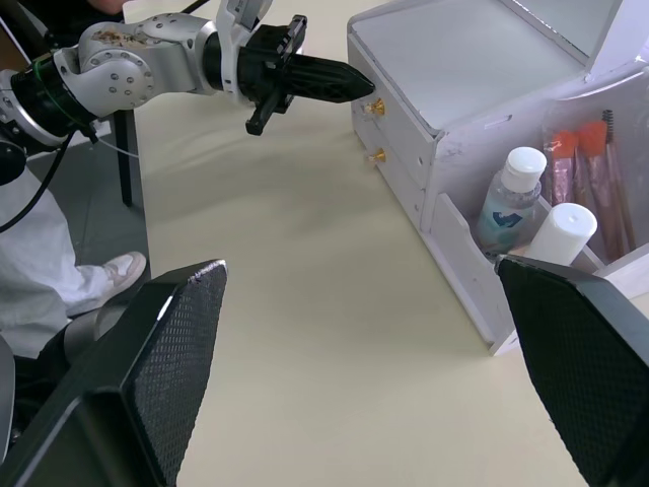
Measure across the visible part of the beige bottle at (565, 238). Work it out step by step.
Physical size ≈ 2.7 cm
Endpoints: (542, 224), (582, 248)
Size in the image = sqrt((582 - 542)^2 + (248 - 224)^2) = 47 px
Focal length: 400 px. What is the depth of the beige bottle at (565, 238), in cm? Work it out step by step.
Depth = focal length * physical size / size in the image = 400 * 2.7 / 47 = 23.0 cm
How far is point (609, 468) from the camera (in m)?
0.064
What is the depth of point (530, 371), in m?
0.087
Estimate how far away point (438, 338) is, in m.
0.312
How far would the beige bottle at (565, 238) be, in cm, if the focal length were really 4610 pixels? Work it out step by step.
Depth = focal length * physical size / size in the image = 4610 * 2.7 / 47 = 264.8 cm
